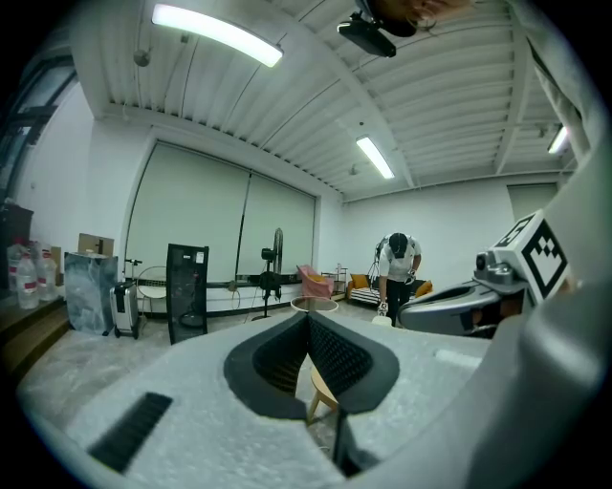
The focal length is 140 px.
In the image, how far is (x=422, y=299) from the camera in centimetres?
13.3

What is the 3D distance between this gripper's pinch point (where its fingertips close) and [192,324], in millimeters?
1689

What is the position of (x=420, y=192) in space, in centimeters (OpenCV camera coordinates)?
(269.0, -111.5, 276.0)

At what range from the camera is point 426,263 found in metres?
2.532

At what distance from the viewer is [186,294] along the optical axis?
3.588 ft

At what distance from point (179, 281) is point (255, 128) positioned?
2.349 metres

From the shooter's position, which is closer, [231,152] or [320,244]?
[231,152]

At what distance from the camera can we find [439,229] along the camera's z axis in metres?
2.412

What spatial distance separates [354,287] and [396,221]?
190.0 centimetres

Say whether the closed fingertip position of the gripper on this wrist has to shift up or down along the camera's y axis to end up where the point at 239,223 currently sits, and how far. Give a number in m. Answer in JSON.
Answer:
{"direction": "up", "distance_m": 0.336}

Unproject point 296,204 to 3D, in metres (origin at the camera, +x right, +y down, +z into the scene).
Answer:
(-0.202, -0.820, 3.294)

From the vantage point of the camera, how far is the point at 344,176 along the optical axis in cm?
315.6

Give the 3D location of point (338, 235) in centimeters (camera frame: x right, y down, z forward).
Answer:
(90.0, -12.3, 392.3)

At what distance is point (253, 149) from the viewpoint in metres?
2.292

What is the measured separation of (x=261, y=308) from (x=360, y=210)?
3443 mm

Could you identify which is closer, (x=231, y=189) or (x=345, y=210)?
(x=231, y=189)

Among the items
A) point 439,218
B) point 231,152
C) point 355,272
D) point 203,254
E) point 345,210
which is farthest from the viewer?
point 345,210

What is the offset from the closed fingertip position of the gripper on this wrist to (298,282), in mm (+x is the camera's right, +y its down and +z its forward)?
(-170, 968, 3252)

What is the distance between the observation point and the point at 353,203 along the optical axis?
13.239ft

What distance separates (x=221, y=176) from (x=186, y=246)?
1618 mm

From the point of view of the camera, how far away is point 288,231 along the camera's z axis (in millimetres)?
3110

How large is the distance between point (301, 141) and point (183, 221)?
7.556 feet

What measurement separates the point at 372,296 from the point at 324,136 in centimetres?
309.8

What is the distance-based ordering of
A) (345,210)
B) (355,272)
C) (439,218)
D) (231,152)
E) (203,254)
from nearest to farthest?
(203,254) → (231,152) → (439,218) → (355,272) → (345,210)

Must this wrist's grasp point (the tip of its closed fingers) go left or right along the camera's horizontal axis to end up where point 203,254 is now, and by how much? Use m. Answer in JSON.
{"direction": "left", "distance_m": 0.999}

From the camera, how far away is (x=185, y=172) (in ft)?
5.788
